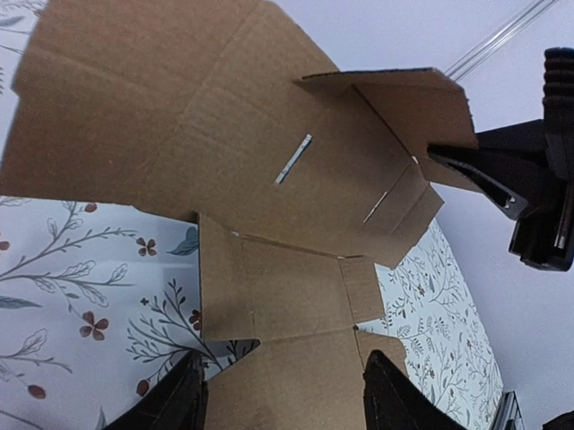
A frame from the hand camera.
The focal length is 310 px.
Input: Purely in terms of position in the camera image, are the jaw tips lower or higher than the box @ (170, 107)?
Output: In the camera image, the jaw tips appear lower than the box @ (170, 107).
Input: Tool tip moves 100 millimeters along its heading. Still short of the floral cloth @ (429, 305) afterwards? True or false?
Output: True
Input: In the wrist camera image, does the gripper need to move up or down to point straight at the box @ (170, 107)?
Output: Move up in the image.
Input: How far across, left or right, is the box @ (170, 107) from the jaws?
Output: For the box @ (170, 107): 41 millimeters left.
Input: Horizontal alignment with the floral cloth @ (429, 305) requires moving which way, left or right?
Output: Right.
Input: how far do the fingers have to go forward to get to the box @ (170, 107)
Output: 43 millimeters more.
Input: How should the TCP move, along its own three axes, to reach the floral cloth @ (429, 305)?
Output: Shift 191 millimeters right, 179 millimeters down and 215 millimeters forward.
